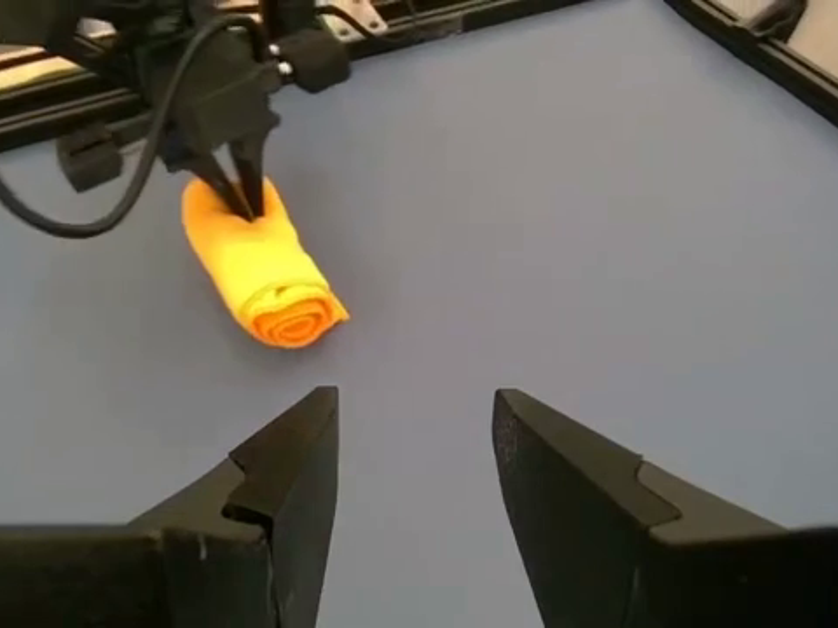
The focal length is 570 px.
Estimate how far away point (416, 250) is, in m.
0.415
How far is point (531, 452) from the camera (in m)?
0.085
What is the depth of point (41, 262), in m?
0.439
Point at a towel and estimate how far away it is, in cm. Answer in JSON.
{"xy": [273, 286], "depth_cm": 34.1}
